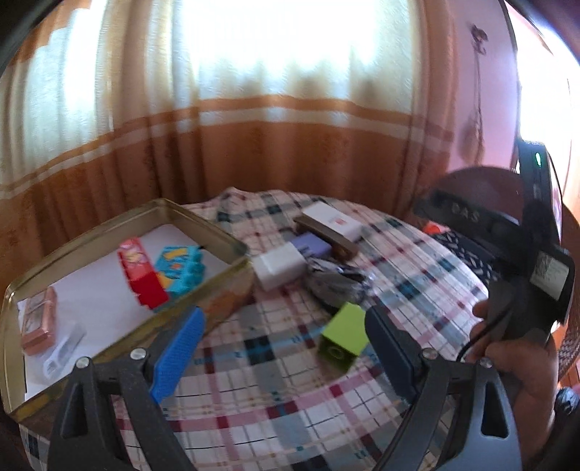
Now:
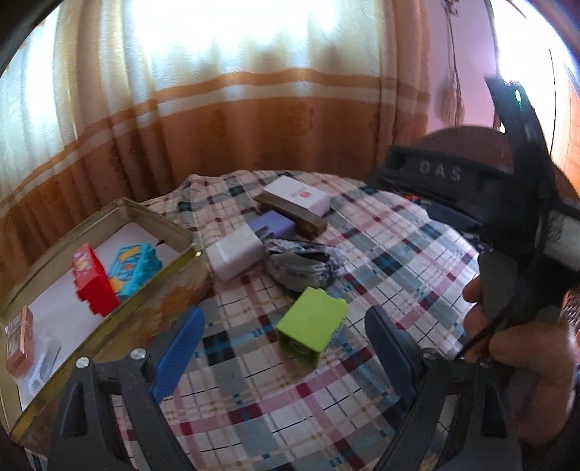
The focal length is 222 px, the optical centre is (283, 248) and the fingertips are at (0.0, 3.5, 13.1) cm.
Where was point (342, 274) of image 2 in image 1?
[370, 295]
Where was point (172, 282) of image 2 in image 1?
[223, 286]
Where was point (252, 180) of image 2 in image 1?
[288, 202]
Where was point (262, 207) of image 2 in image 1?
[300, 228]
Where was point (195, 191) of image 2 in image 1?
[233, 204]
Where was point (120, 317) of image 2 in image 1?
[173, 312]
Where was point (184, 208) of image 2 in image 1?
[222, 218]
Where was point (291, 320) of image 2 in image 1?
[334, 328]
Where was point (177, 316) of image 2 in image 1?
[219, 318]
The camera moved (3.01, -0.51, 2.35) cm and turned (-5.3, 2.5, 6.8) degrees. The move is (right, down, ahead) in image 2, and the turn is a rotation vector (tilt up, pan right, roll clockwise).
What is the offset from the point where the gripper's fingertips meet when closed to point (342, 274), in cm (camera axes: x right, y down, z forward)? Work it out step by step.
Match in image 1: (370, 295)
Lens distortion: too large to triangulate
Estimated depth ≈ 17.9 cm
Right of the camera = (x - centre x) × depth / focal length = (342 - 283) × 17.9 / 222 = 4.8 cm
Down from the camera = (y - centre y) × depth / focal length = (274 - 248) × 17.9 / 222 = 2.1 cm
Offset = (right, down, depth) - fingertips = (4.8, 2.1, 17.9) - (0.0, 3.5, 13.1) = (4.8, -1.4, 4.8) cm
If I closed now, would that point be between the fingertips? no
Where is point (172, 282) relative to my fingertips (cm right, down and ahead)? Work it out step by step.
Match in image 1: (223, 286)
Lens distortion: too large to triangulate
Estimated depth ≈ 14.6 cm
Right of the camera ≈ -8.1 cm
Down from the camera ≈ 2.5 cm
Offset = (right, down, depth) - fingertips = (-8.1, 2.5, 14.6) - (0.0, 3.5, 13.1) = (-8.1, -1.0, 1.5) cm
If I closed now, would that point be between the fingertips? no
